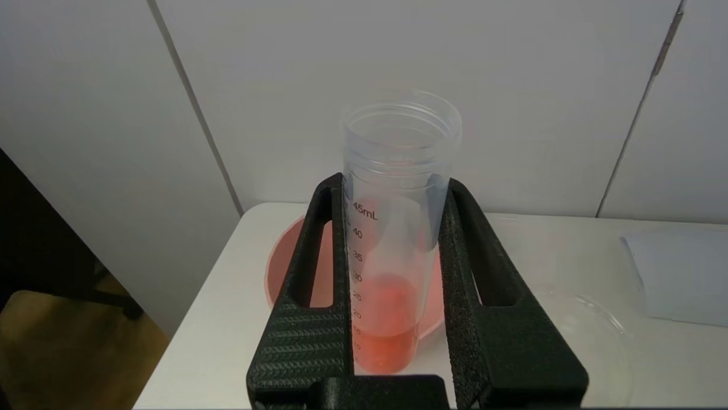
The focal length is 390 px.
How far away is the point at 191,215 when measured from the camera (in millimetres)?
529

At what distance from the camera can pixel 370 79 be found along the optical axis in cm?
33.9

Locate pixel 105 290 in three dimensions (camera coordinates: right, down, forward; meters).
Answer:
(-0.871, 0.289, 1.298)

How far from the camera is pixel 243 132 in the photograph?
0.401m

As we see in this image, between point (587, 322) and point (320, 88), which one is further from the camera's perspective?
point (320, 88)

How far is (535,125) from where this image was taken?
0.346 meters

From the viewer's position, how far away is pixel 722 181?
0.353 metres

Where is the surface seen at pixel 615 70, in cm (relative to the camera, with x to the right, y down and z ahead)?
(19.6, -10.5, 30.3)

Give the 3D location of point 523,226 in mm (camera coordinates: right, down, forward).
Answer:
(164, 22, 404)

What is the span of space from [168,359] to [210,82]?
25.4cm

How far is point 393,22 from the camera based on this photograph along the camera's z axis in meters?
0.303

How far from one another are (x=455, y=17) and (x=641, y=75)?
15.2 centimetres

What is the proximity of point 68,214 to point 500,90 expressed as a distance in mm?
693

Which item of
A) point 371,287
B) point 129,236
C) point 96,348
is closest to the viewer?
point 371,287

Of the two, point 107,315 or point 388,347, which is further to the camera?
point 107,315

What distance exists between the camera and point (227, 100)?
37.6cm

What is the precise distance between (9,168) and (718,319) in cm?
102.2

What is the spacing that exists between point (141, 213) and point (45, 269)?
0.472 m

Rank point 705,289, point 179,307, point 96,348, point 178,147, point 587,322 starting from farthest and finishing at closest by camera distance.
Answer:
point 96,348
point 179,307
point 178,147
point 705,289
point 587,322

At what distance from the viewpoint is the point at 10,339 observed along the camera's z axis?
1.266m

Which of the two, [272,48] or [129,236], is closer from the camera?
[272,48]

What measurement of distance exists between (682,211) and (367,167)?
419 millimetres

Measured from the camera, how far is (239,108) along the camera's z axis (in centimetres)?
38.1
